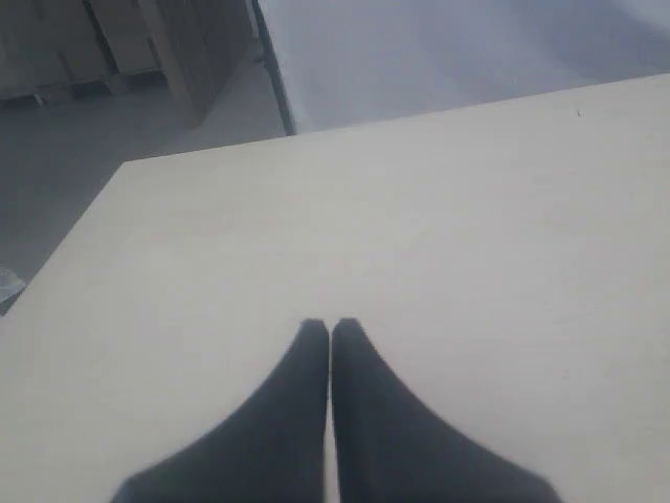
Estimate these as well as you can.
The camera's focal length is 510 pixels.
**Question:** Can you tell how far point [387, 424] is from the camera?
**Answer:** Estimated at 72 mm.

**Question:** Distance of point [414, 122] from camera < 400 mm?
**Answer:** No

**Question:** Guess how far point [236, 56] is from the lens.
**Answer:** Depth: 3621 mm.

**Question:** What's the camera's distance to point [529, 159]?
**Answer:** Estimated at 512 mm.

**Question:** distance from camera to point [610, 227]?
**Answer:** It's 404 mm away.

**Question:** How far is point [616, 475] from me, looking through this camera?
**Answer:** Roughly 255 mm.

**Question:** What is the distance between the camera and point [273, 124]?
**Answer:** I'd say 2548 mm.

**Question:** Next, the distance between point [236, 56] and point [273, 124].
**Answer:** Somewhere around 1332 mm.

